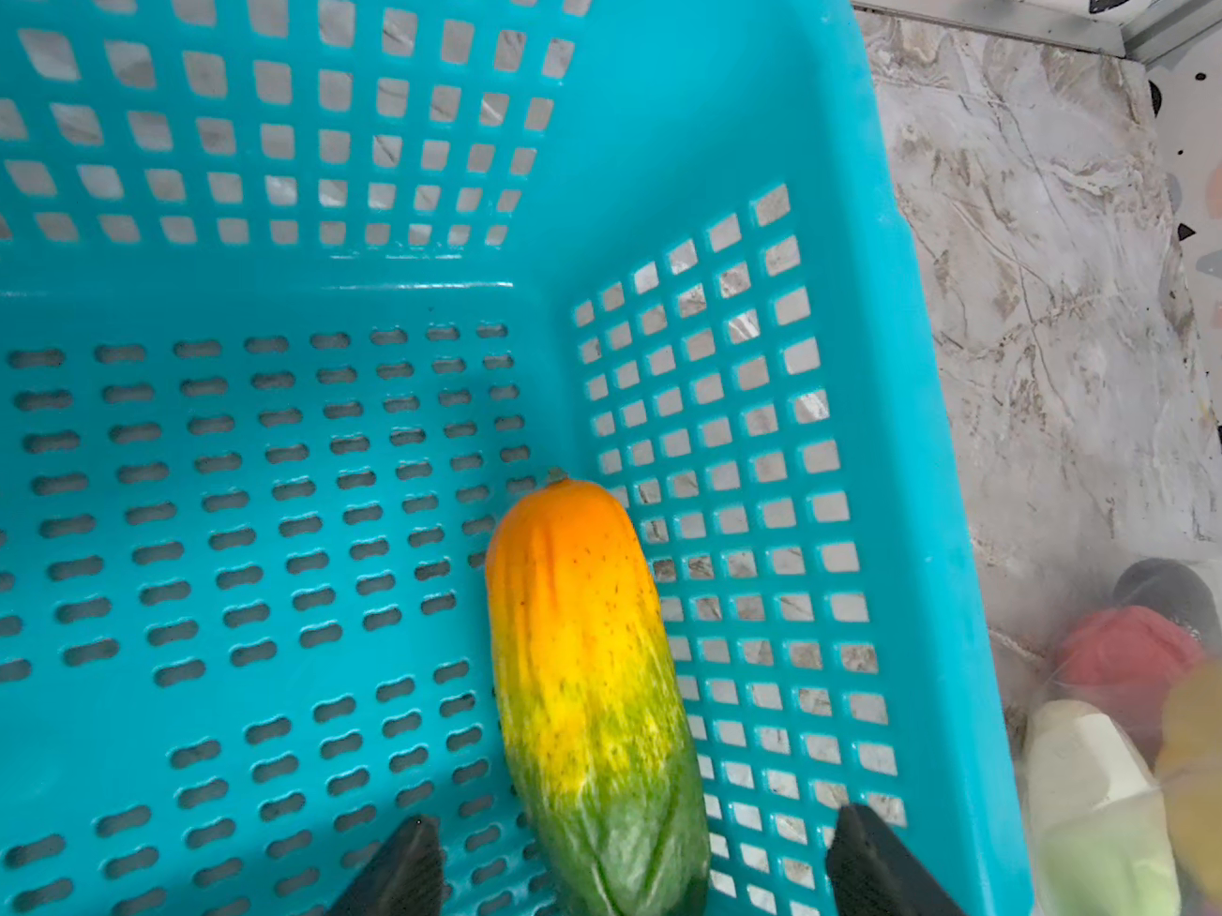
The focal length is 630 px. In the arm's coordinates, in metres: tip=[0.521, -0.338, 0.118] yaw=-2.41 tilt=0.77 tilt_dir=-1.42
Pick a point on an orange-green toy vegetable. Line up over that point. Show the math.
Orange-green toy vegetable: at (599, 744)
Where the gripper would land: (463, 735)
Gap right in the image ≈ 0.020 m
Gap up in the image ≈ 0.003 m
Image right, in the arm's axes = (cos(yaw), sin(yaw)) = (cos(-2.41), sin(-2.41)) = (-0.744, -0.668)
Image up, in the arm's axes = (-sin(yaw), cos(yaw)) = (0.668, -0.744)
Move = gap right × image right + gap up × image up = 0.020 × (-0.744, -0.668) + 0.003 × (0.668, -0.744) = (-0.013, -0.016) m
Target = tip + move = (0.521, -0.338) + (-0.013, -0.016) = (0.508, -0.354) m
Length of the move = √((-0.013)² + (-0.016)²) = 0.021 m
Lined up before moving (within 0.02 m)? 0.021 ≥ 0.02, so no
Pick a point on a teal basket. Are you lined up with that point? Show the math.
Teal basket: at (262, 220)
Where the gripper would land: (463, 735)
Gap right in the image ≈ -0.058 m
Gap up in the image ≈ 0.118 m
Image right, in the arm's axes = (cos(yaw), sin(yaw)) = (cos(-2.41), sin(-2.41)) = (-0.744, -0.668)
Image up, in the arm's axes = (-sin(yaw), cos(yaw)) = (0.668, -0.744)
Move = gap right × image right + gap up × image up = -0.058 × (-0.744, -0.668) + 0.118 × (0.668, -0.744) = (0.122, -0.049) m
Target = tip + move = (0.521, -0.338) + (0.122, -0.049) = (0.643, -0.387) m
Length of the move = √(0.122² + (-0.049)²) = 0.131 m
Lined up (within 0.02 m)? 0.131 ≥ 0.02, so no
